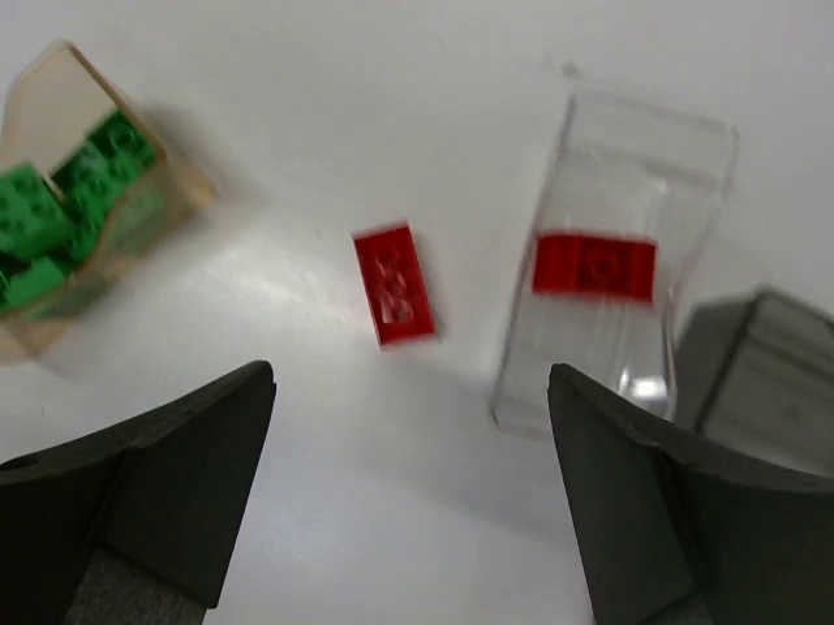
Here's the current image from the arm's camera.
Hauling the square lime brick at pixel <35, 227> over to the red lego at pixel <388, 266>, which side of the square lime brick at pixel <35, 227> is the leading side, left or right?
right
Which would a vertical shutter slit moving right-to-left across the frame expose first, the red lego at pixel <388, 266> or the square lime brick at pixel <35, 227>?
the red lego
